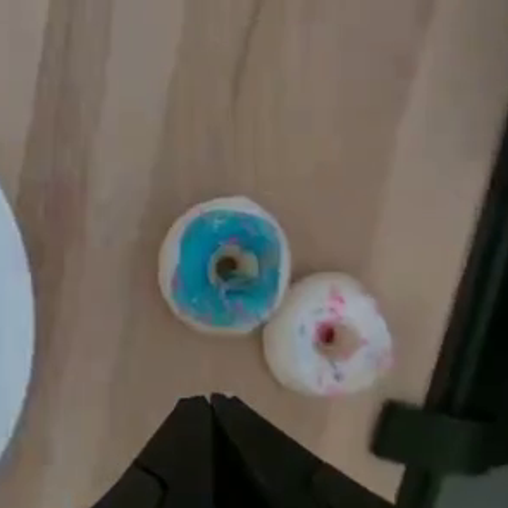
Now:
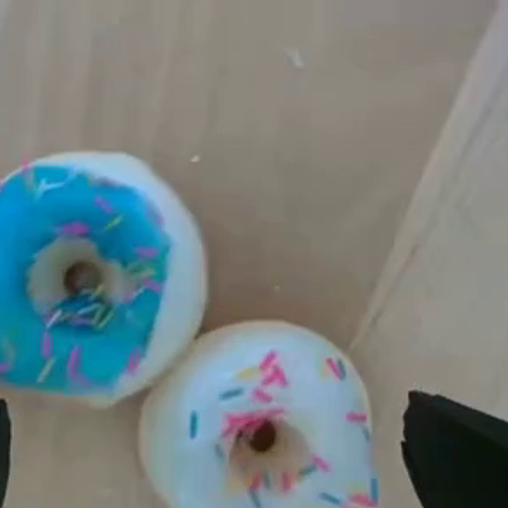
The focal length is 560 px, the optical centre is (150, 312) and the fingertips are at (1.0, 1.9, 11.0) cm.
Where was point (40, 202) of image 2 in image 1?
[215, 230]
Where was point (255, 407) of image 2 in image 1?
[331, 316]
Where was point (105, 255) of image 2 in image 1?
[243, 251]
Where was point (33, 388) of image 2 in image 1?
[222, 327]
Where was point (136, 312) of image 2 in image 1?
[266, 282]
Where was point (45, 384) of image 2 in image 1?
[228, 324]
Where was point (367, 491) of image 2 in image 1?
[389, 349]
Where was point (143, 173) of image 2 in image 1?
[253, 204]
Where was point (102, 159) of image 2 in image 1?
[234, 202]
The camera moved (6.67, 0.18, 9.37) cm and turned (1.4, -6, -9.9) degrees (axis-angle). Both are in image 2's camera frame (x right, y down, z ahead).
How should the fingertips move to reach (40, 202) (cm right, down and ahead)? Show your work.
Match in image 1: (215, 230)
Lens distortion: small
Without the rotation = (215, 230) rotated by (-1.4, 6, 9.9) degrees = (287, 260)
Shift in x = 287 - 40 = 247 px
Pixels from centre = 287 - 150 = 137 px
Depth = (focal length * move right - pixels from centre * move ahead) / shift = (560 * 6.67 - 137 * 9.37) / 247 = (3735.2 - 1283.69) / 247 = 2451.51 / 247 = 9.9 cm
Right of the camera = (x - centre x) * depth / focal length = (40 - 150) * 9.9 / 560 = -1.9 cm
Down from the camera = (y - centre y) * depth / focal length = (202 - 312) * 9.9 / 560 = -1.9 cm
From the fingertips = (right, down, depth) - fingertips = (-1.9, -1.9, 9.9) - (1.0, 1.9, 11.0) = (-2.9, -3.8, -1.1) cm
If I closed now, would that point be between the fingertips? no
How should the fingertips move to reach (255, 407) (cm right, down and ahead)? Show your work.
Match in image 1: (331, 316)
Lens distortion: small
Without the rotation = (331, 316) rotated by (-1.4, 6, 9.9) degrees = (393, 368)
Shift in x = 393 - 255 = 138 px
Pixels from centre = 393 - 150 = 243 px
Depth = (focal length * move right - pixels from centre * move ahead) / shift = (560 * 6.67 - 243 * 9.37) / 138 = (3735.2 - 2276.91) / 138 = 1458.29 / 138 = 10.6 cm
Right of the camera = (x - centre x) * depth / focal length = (255 - 150) * 10.6 / 560 = 2.0 cm
Down from the camera = (y - centre y) * depth / focal length = (407 - 312) * 10.6 / 560 = 1.8 cm
From the fingertips = (right, down, depth) - fingertips = (2.0, 1.8, 10.6) - (1.0, 1.9, 11.0) = (1.0, -0.1, -0.4) cm
If I closed now, would that point be between the fingertips? yes
